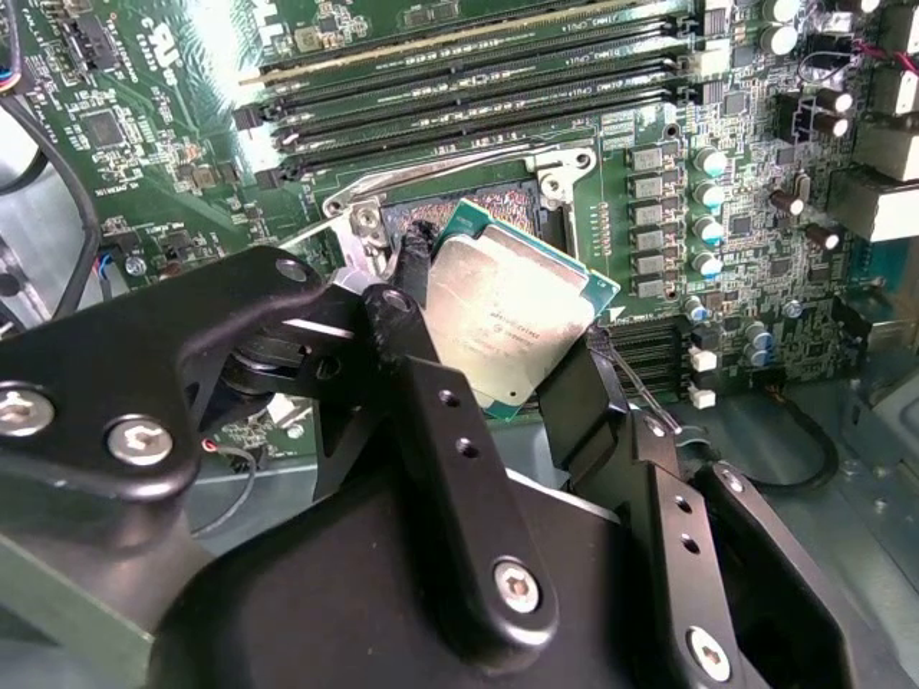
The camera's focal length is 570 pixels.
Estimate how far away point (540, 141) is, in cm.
20.2
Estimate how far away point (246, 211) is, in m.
0.218
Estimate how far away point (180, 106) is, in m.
0.198
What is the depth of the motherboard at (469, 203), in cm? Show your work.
Actual size: about 28.1 cm
Edges: (96, 203), (845, 203)
Apparent size = 845 - 96 = 749 px
Depth = focal length * actual size / apparent size = 570 * 28.1 / 749 = 21.4 cm
